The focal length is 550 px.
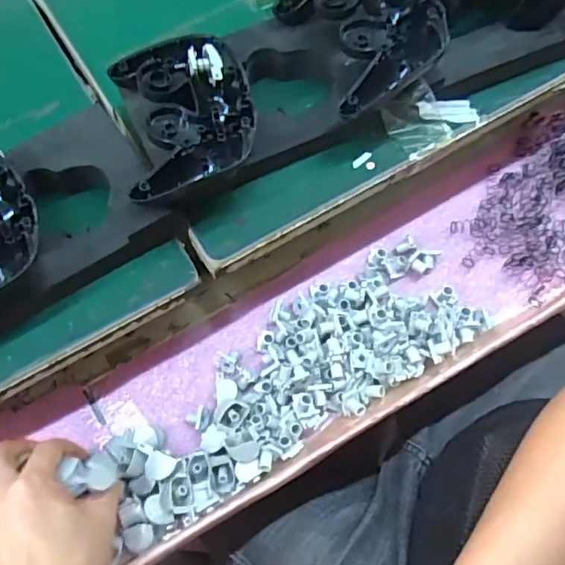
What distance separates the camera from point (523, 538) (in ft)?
1.058

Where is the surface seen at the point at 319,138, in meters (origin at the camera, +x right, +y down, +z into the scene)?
(0.028, -0.114, 0.446)

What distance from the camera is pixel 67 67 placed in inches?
19.90

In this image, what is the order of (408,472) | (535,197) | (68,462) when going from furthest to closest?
1. (535,197)
2. (408,472)
3. (68,462)

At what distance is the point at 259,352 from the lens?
1.587 ft

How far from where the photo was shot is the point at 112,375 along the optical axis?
0.475 m

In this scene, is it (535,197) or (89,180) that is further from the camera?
(535,197)

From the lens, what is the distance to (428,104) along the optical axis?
46.3cm

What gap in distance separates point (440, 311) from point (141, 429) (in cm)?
27.2

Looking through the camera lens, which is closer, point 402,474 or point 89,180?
point 89,180

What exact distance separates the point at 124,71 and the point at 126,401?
0.895 ft

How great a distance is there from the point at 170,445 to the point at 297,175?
248mm

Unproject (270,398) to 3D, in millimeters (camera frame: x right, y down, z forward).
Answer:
(-11, 99, 462)

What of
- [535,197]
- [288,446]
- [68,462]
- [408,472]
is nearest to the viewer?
[68,462]

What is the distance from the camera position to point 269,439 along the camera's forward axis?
445 millimetres

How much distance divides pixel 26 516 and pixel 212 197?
0.267 m

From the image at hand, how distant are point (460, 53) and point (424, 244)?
0.164 metres

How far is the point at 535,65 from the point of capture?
0.488 metres

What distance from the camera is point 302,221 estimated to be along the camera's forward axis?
1.427 ft

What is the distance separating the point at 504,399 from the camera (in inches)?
20.15

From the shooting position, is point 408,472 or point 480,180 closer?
point 408,472

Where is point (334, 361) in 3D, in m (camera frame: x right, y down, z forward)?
(0.042, 0.066, 0.456)

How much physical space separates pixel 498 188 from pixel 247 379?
309 millimetres
